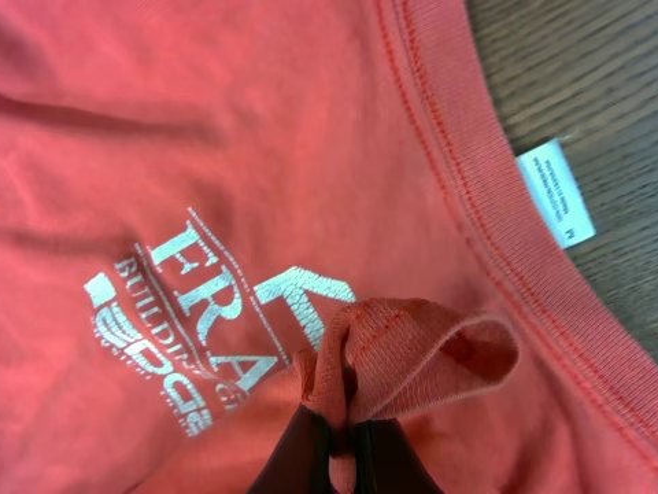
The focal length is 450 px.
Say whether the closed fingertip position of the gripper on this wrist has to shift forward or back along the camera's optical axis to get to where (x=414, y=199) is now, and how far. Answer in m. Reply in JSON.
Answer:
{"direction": "forward", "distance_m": 0.048}

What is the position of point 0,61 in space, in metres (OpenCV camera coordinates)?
(-0.115, -0.065, 0.160)

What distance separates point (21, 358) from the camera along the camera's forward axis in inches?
7.64

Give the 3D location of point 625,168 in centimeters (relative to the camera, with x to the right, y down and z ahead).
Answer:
(8.9, -2.4, 12.8)

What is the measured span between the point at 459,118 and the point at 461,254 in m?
0.04

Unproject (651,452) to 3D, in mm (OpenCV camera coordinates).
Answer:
(107, 68, 141)

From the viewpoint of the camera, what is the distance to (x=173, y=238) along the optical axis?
164 mm

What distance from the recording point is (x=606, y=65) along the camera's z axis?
0.12 meters

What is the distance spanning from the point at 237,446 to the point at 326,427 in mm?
112

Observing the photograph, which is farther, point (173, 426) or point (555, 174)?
point (173, 426)

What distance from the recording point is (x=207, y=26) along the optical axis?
141 mm

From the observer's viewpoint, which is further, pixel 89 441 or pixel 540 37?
pixel 89 441

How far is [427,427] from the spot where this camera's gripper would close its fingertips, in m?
0.07

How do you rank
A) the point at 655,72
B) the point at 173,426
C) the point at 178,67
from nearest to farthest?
the point at 655,72 < the point at 178,67 < the point at 173,426

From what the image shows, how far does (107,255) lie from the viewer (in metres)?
0.17

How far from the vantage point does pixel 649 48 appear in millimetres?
118

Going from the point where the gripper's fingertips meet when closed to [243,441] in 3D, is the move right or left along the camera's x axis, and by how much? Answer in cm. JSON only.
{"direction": "left", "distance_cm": 3.7}

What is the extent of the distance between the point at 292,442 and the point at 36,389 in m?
0.18

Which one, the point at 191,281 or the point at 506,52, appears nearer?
the point at 506,52

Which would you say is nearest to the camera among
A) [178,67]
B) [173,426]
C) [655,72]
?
[655,72]

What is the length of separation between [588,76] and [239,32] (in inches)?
4.16

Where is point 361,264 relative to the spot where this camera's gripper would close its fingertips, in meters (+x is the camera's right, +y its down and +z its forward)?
(0.007, -0.029, 0.057)

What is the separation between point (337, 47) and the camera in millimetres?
135

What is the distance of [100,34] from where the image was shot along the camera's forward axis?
15.0 centimetres

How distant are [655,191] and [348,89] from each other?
98 millimetres

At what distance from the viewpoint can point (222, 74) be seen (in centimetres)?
14.5

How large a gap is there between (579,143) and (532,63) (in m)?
0.03
